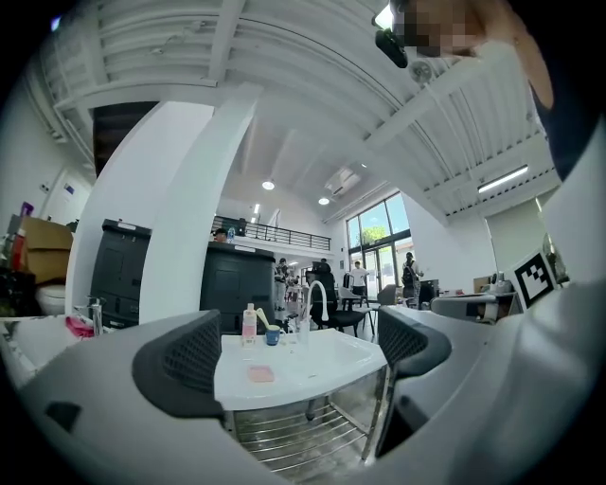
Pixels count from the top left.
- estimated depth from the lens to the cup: 0.64 m
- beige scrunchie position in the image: beige scrunchie not found
